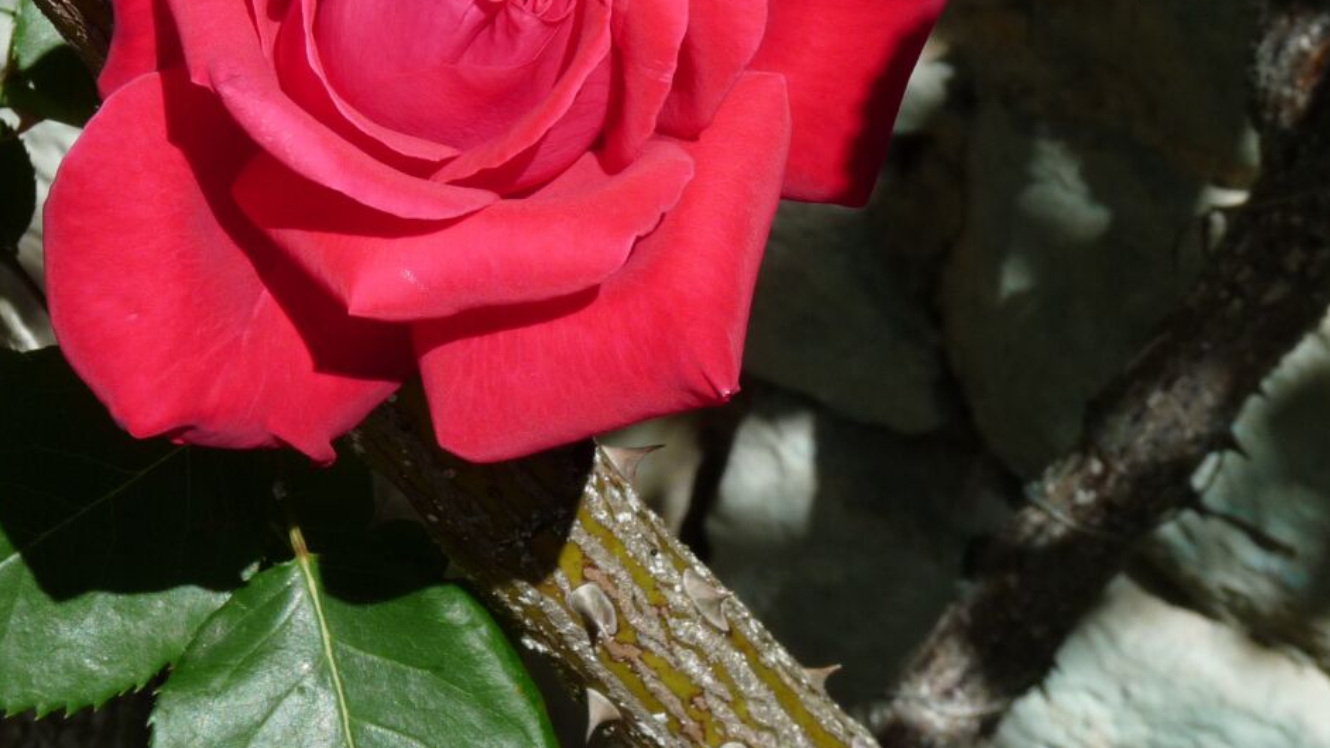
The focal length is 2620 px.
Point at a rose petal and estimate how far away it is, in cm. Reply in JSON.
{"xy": [475, 242], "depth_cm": 27.4}
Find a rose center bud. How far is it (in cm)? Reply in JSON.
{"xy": [452, 28], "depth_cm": 27.9}
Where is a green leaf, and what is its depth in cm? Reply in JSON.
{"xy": [51, 546], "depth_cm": 35.5}
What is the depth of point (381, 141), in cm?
27.7
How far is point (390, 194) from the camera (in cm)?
27.0
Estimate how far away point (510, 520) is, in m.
0.324
